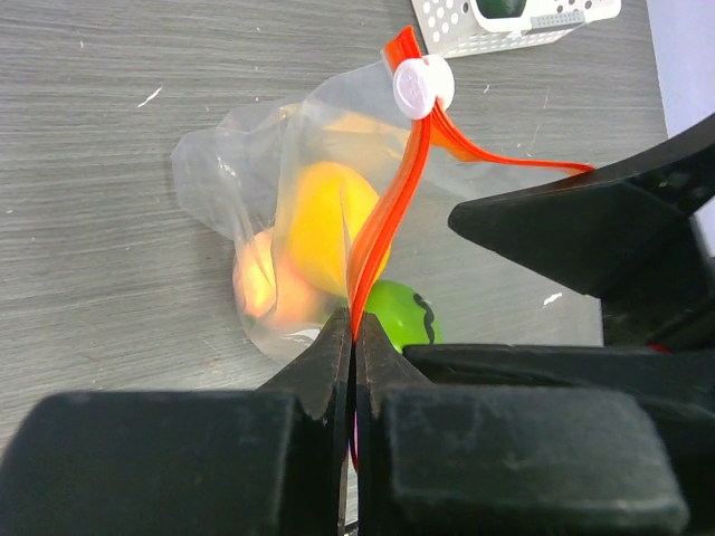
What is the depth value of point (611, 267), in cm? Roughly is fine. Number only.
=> 18
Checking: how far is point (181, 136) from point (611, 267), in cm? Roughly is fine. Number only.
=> 31
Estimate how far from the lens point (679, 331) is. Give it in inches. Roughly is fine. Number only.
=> 6
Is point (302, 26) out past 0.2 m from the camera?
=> Yes
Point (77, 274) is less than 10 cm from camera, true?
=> No
